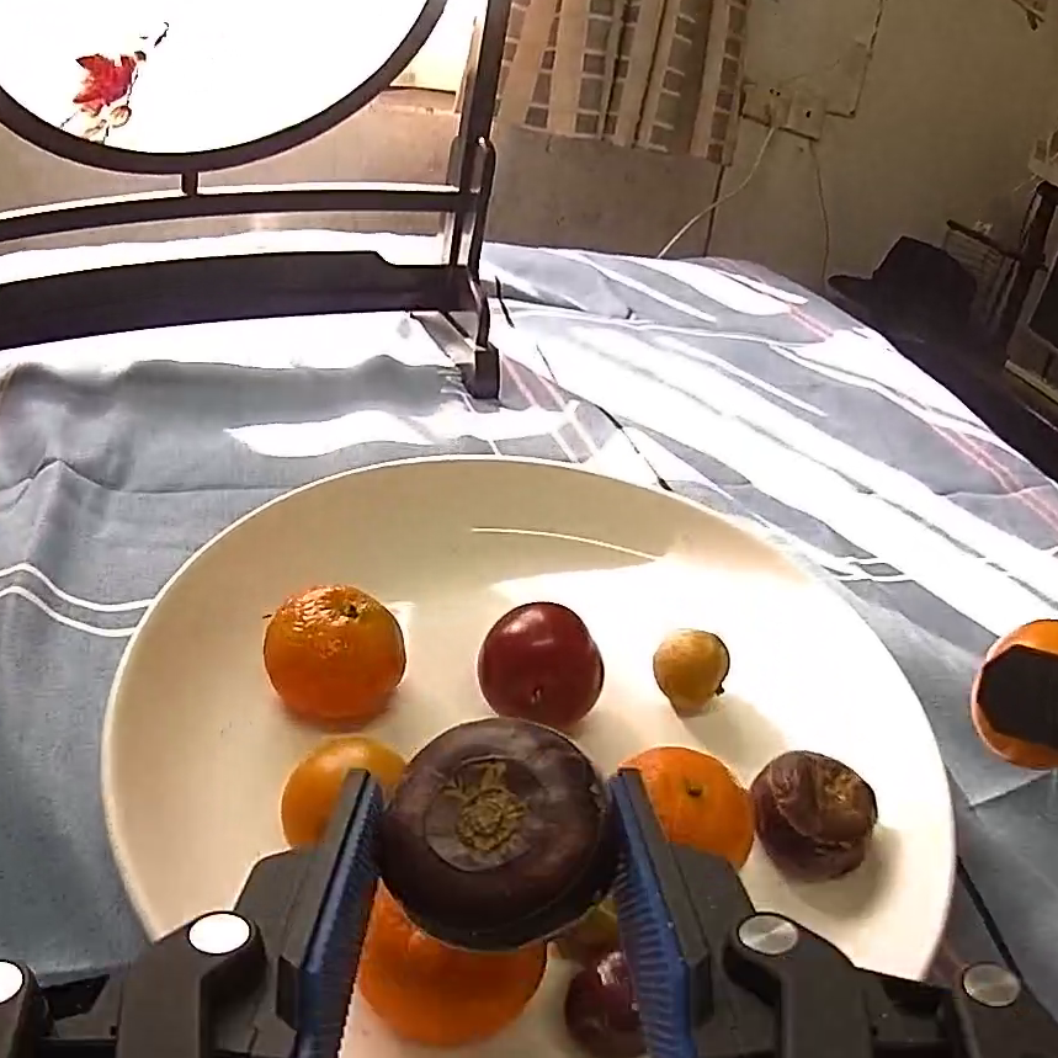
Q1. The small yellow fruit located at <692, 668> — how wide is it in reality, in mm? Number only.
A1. 27

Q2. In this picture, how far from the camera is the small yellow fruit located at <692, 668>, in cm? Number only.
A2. 24.6

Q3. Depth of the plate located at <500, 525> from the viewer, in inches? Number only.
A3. 11.9

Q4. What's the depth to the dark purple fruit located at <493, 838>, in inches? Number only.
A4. 4.1

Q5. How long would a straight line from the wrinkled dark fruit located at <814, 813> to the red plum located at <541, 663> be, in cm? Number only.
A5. 9.4

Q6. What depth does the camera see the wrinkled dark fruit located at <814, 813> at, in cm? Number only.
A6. 20.2

